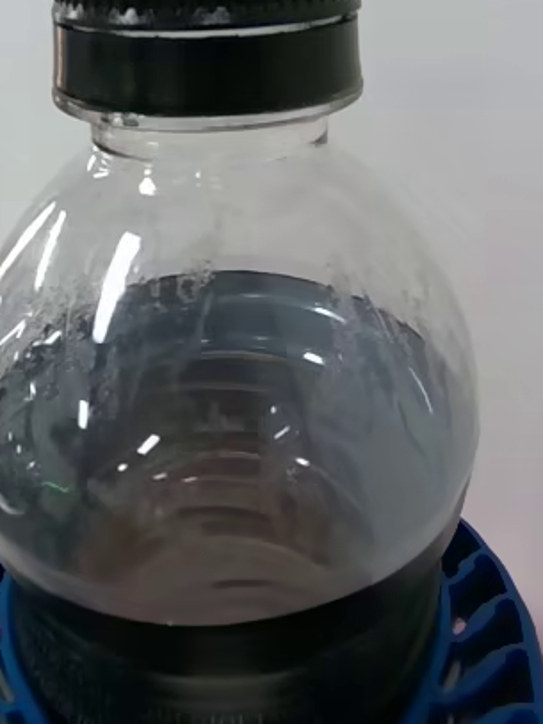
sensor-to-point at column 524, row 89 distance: 193 millimetres
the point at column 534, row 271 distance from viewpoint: 221 millimetres
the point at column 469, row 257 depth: 237 millimetres
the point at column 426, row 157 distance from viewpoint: 229 millimetres
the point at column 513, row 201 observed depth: 214 millimetres
